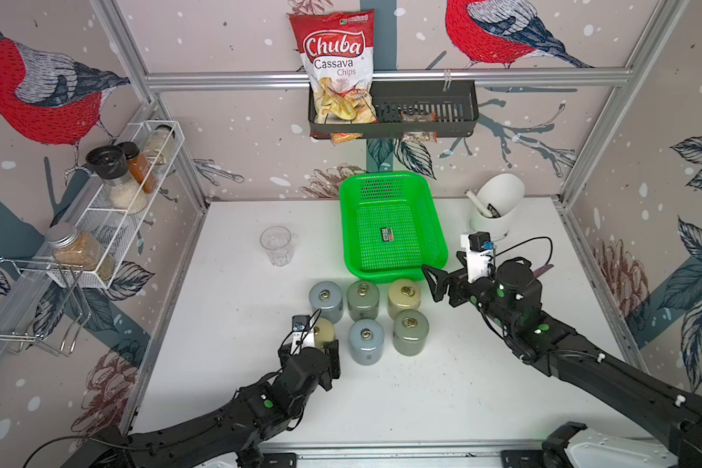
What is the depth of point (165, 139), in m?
0.87
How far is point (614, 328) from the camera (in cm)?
96.6
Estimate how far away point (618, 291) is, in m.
1.04
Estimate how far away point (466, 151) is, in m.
1.17
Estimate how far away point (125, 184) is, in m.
0.75
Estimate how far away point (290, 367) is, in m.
0.64
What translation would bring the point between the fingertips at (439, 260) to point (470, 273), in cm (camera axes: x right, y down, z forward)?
3.7, 1.6, -10.0
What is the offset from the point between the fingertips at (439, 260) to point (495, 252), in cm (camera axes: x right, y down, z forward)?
7.2, -2.4, -13.6
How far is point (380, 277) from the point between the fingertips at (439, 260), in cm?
18.2
